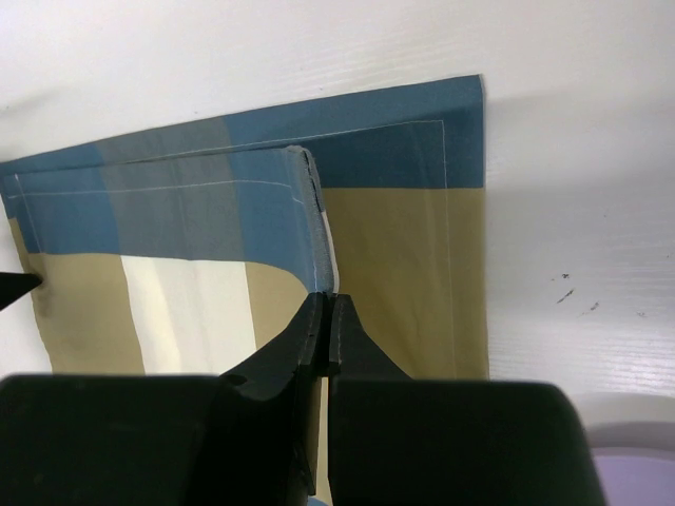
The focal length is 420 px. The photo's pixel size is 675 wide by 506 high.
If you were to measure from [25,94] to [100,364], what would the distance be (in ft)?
0.868

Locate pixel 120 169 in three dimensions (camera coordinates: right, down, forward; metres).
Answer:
(-0.187, -0.067, 0.339)

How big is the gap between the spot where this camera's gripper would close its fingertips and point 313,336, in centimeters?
4.8

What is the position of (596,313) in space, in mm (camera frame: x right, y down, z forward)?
(133, 34, 218)

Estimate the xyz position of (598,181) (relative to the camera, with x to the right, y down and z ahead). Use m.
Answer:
(0.125, -0.034, 0.204)

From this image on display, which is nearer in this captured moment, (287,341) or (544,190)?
(287,341)

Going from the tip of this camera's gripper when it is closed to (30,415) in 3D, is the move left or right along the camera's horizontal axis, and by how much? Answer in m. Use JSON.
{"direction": "left", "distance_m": 0.018}

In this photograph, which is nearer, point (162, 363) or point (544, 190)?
point (544, 190)

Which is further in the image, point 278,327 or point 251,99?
point 278,327

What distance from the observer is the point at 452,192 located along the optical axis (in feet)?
0.758

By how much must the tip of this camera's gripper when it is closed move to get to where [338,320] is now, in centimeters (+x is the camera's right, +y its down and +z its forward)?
(0.3, 0.0, -3.6)

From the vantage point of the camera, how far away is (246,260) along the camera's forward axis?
0.304m

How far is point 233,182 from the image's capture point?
0.955 ft

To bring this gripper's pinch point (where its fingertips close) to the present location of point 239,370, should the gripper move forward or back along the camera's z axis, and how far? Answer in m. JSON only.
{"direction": "back", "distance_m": 0.068}

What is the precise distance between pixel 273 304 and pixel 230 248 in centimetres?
5.3

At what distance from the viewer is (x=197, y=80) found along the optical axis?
28.8 cm

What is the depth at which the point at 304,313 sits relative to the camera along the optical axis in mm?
121

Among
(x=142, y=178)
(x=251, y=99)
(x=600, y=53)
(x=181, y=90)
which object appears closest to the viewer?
(x=600, y=53)

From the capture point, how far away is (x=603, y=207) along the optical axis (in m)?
0.205

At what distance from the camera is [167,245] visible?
0.338 meters

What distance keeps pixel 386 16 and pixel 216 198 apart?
0.547 feet

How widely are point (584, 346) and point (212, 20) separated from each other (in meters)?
0.304

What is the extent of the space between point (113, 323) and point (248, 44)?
11.36 inches

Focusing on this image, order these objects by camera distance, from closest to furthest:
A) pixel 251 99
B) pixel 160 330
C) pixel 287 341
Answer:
1. pixel 287 341
2. pixel 251 99
3. pixel 160 330

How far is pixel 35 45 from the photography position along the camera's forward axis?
0.348 metres

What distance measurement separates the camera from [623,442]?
22.8 centimetres

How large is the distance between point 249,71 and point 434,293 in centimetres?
18.5
